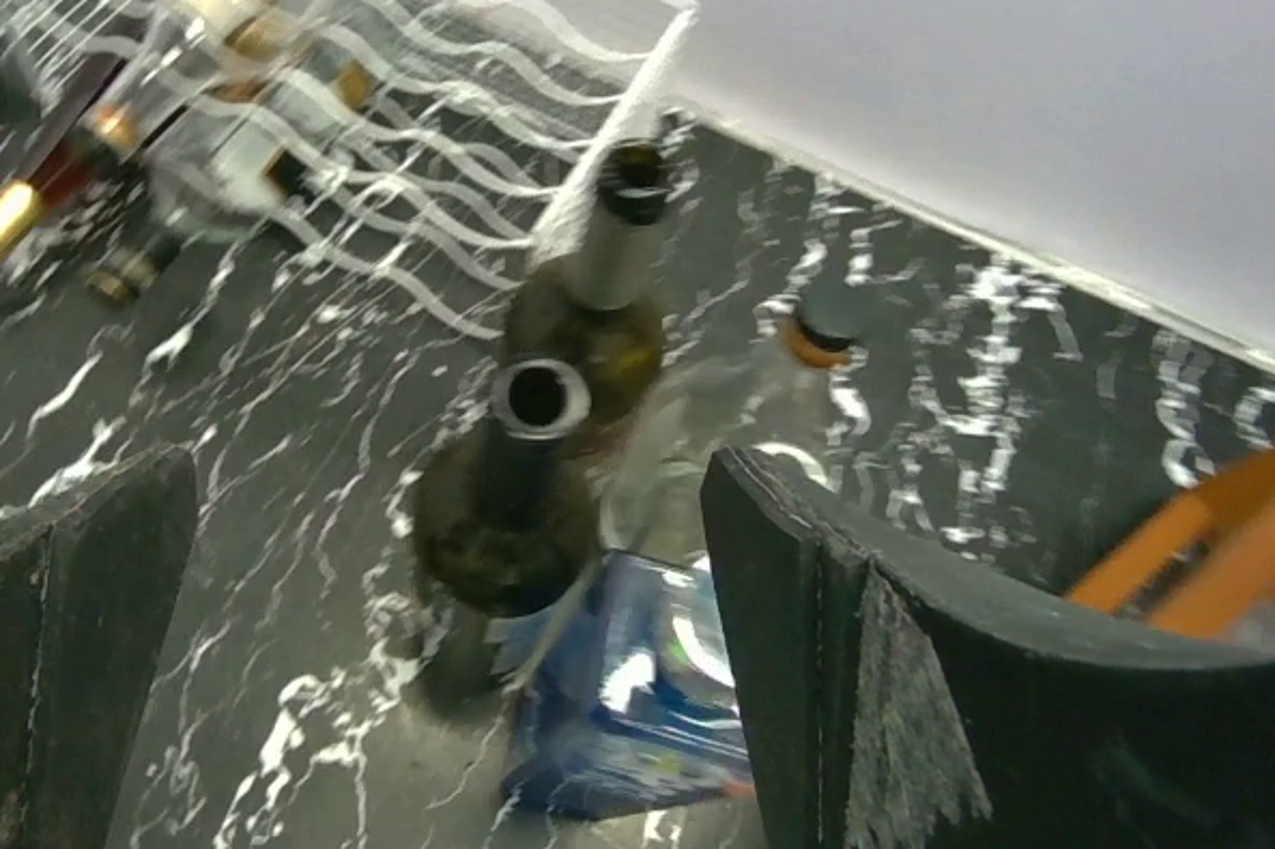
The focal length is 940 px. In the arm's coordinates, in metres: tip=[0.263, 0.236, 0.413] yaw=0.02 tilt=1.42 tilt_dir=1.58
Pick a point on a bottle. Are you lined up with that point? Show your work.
Bottle: at (583, 319)
Where the gripper would land if lowered straight down: (446, 779)
Error right in the image ≈ 0.052 m
Error up in the image ≈ 0.143 m
Image right, in the arm's axes = (cos(yaw), sin(yaw)) = (cos(0.02), sin(0.02)) = (1.000, 0.020)
Image up, in the arm's axes = (-sin(yaw), cos(yaw)) = (-0.020, 1.000)
Move = error right × image right + error up × image up = 0.052 × (1.000, 0.020) + 0.143 × (-0.020, 1.000) = (0.049, 0.144) m
New position = tip + move = (0.263, 0.236) + (0.049, 0.144) = (0.312, 0.380) m
Distance to move = √(0.049² + 0.144²) = 0.152 m
Lined up (within 0.02 m)? 0.152 ≥ 0.02, so no
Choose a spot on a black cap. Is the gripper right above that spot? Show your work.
Black cap: at (635, 173)
Where the gripper would land if lowered straight down: (446, 779)
Error right in the image ≈ 0.060 m
Error up in the image ≈ 0.152 m
Image right, in the arm's axes = (cos(yaw), sin(yaw)) = (cos(0.02), sin(0.02)) = (1.000, 0.020)
Image up, in the arm's axes = (-sin(yaw), cos(yaw)) = (-0.020, 1.000)
Move = error right × image right + error up × image up = 0.060 × (1.000, 0.020) + 0.152 × (-0.020, 1.000) = (0.057, 0.153) m
New position = tip + move = (0.263, 0.236) + (0.057, 0.153) = (0.320, 0.389) m
Distance to move = √(0.057² + 0.153²) = 0.163 m
Lined up (within 0.02 m)? 0.163 ≥ 0.02, so no
